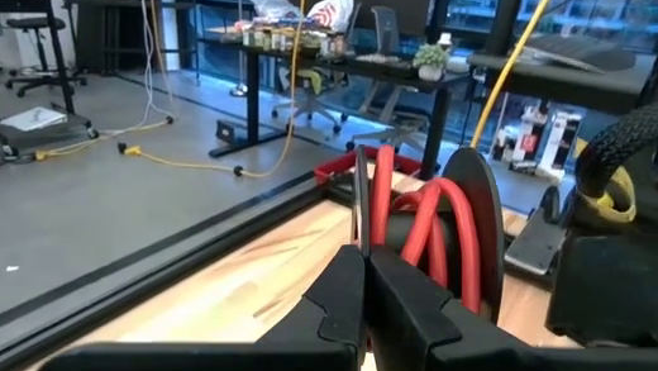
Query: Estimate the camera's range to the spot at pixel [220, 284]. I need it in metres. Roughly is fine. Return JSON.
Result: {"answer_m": 0.5}
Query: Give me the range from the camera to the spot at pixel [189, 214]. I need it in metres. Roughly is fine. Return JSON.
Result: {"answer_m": 2.2}
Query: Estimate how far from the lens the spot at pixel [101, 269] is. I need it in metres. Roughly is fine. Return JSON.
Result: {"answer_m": 1.7}
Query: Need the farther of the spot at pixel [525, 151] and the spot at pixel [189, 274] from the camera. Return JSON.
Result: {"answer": "spot at pixel [525, 151]"}
